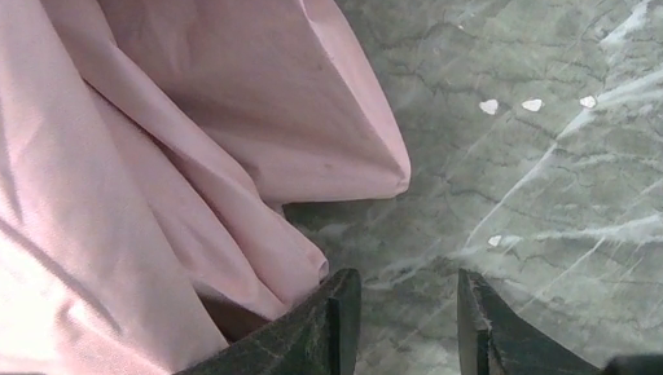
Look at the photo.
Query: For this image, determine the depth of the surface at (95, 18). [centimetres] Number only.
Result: 15.1
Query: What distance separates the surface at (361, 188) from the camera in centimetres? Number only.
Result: 15.4
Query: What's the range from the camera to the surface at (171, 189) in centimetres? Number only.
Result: 15.0
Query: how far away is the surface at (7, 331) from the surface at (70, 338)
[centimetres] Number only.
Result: 1.5
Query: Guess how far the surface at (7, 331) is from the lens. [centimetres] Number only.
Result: 13.4
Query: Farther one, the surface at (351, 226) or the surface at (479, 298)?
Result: surface at (351, 226)
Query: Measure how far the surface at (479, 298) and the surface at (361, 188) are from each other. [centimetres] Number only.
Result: 5.2
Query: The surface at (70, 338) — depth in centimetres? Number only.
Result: 13.1
